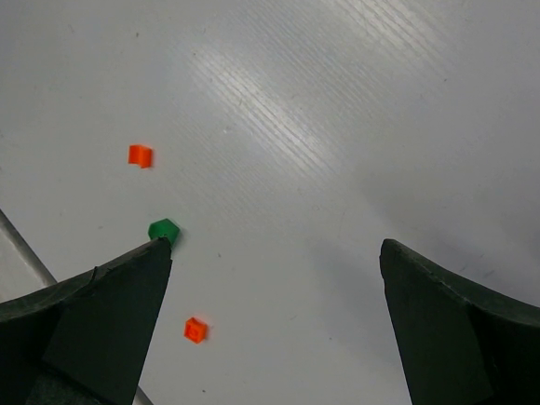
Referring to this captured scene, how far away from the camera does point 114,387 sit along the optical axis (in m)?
0.10

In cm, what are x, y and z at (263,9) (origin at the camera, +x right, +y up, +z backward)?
(-0.4, 12.5, -23.6)

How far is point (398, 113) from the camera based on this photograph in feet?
0.69

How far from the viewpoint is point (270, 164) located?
0.26 meters

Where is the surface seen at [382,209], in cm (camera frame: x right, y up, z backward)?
(7.1, -0.5, -22.7)

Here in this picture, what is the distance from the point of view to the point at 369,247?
0.776 feet

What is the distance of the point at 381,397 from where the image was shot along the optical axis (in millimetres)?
255

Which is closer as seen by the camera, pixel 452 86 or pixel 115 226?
pixel 452 86

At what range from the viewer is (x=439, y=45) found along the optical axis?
19.3cm

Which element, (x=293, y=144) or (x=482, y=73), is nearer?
(x=482, y=73)

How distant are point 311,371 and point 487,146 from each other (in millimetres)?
201

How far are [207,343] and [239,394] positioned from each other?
0.05 metres

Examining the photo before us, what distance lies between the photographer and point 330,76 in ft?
0.74

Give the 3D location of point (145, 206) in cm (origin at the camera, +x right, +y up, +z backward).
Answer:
(-10.8, -0.3, -32.3)

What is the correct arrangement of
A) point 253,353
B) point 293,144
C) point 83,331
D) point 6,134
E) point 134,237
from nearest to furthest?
point 83,331, point 293,144, point 253,353, point 134,237, point 6,134

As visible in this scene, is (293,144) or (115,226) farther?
(115,226)

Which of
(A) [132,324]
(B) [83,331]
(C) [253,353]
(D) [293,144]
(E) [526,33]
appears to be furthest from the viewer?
(C) [253,353]

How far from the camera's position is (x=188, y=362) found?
13.41 inches

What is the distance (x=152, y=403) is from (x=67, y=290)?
35.2 cm

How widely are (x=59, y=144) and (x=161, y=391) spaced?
0.26 metres

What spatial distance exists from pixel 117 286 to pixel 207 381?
0.878 feet

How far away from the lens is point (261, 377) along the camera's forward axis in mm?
303
